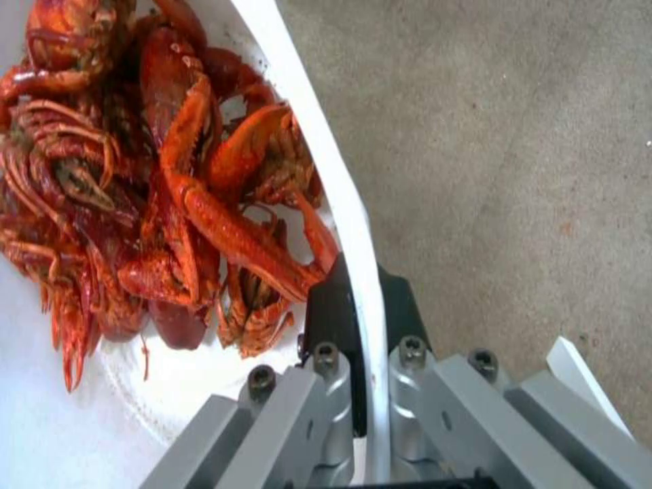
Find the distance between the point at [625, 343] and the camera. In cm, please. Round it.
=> 62 cm, roughly.
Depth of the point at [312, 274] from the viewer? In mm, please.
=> It's roughly 152 mm from the lens.
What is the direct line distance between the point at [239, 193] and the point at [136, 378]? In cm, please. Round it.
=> Estimated: 12 cm.
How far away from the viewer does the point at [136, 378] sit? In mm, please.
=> I'd say 203 mm.
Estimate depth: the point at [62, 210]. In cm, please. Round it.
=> 16 cm or so.
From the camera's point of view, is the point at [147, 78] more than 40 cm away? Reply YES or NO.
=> NO
